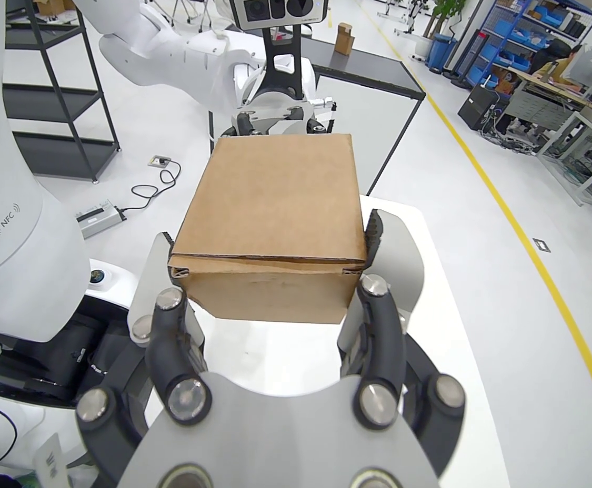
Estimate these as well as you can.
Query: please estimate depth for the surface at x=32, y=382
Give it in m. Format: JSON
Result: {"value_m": 0.641}
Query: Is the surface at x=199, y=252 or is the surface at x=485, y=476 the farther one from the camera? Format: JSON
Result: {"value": "surface at x=485, y=476"}
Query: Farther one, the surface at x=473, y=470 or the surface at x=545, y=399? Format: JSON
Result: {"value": "surface at x=545, y=399"}
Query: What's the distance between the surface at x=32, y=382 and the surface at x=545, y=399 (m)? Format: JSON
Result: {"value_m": 2.086}
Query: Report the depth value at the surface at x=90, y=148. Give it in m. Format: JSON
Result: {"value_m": 1.376}
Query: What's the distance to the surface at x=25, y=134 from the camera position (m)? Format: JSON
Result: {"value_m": 1.314}
